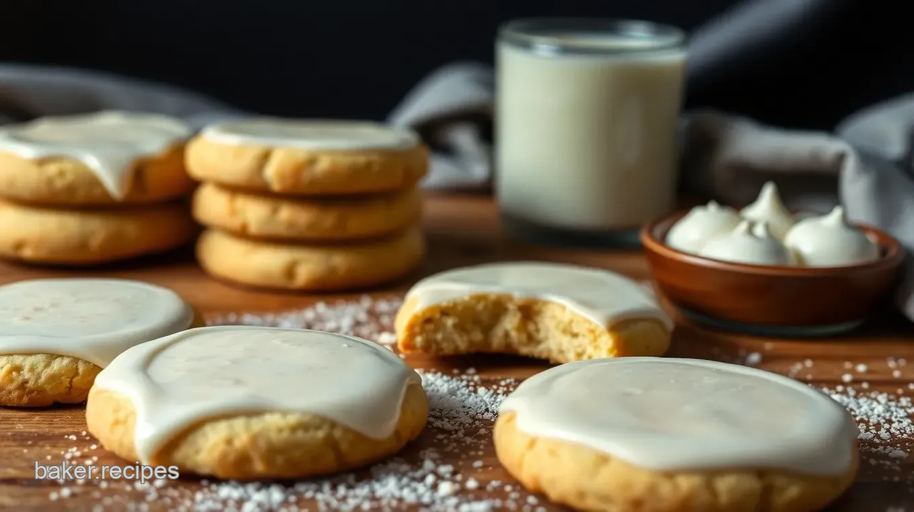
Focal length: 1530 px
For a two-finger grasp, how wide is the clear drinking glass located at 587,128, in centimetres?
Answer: 7 centimetres
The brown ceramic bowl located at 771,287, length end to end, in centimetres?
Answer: 7 centimetres
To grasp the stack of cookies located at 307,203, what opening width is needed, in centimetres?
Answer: 8 centimetres
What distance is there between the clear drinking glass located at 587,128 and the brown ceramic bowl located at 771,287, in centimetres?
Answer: 12 centimetres
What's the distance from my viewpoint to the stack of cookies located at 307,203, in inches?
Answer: 20 inches
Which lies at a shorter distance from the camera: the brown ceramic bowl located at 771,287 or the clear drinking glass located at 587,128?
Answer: the brown ceramic bowl
